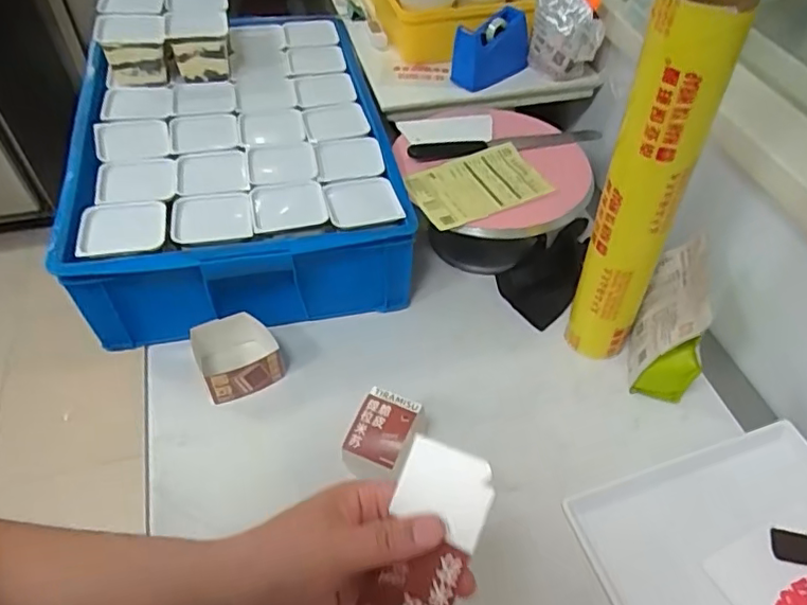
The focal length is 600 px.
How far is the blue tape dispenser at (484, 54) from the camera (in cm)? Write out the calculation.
Endpoints: (519, 9), (453, 83)
True size ≈ 16.7 cm
Size in pixels = √((519 - 453)² + (83 - 9)²) = 99 px
Depth = focal length · true size / size in pixels = 600 · 16.7 / 99 = 101.2 cm
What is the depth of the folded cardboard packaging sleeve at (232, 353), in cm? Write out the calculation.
Endpoints: (199, 370), (277, 340)
True size ≈ 10.8 cm
Size in pixels = √((277 - 199)² + (370 - 340)²) = 84 px
Depth = focal length · true size / size in pixels = 600 · 10.8 / 84 = 77.1 cm
